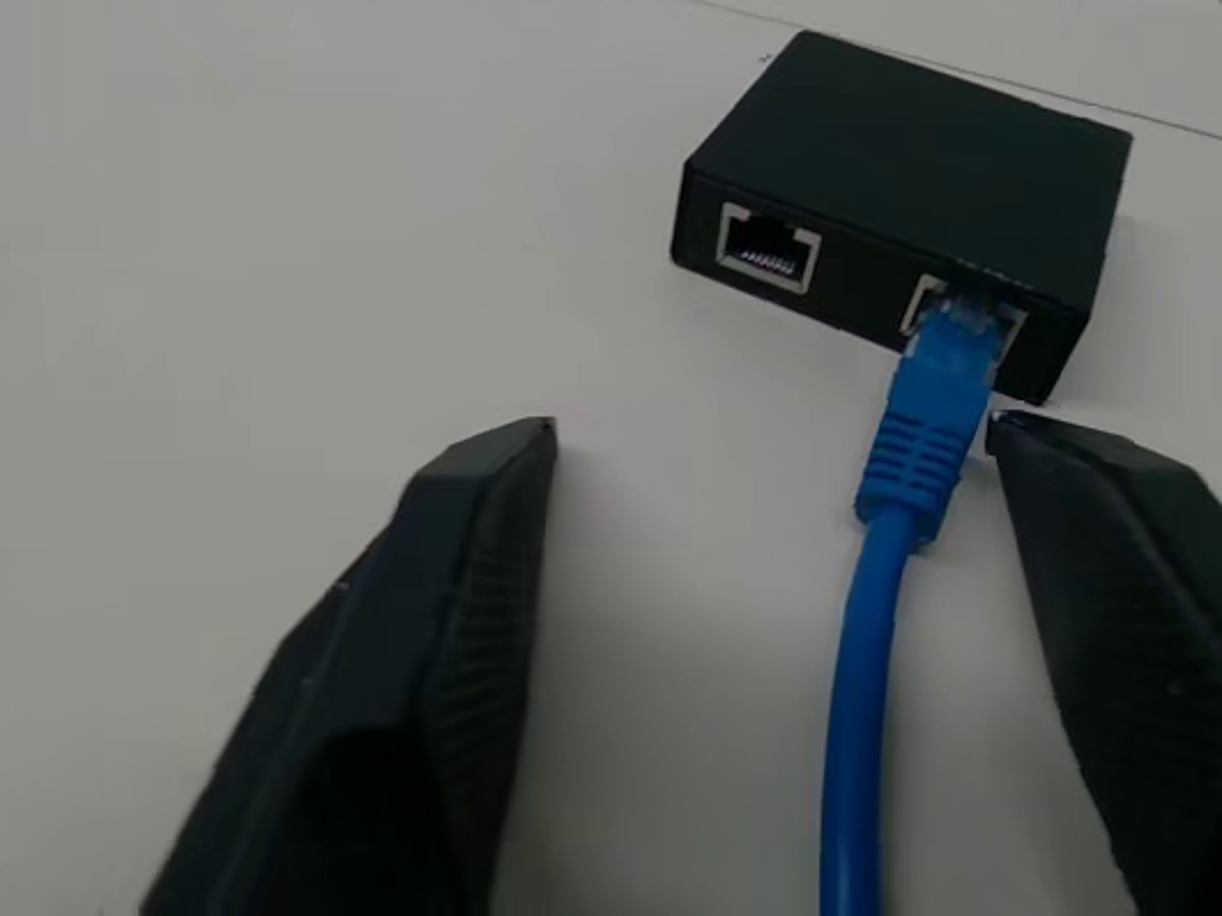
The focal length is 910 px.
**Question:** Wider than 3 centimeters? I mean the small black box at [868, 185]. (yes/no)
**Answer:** Yes.

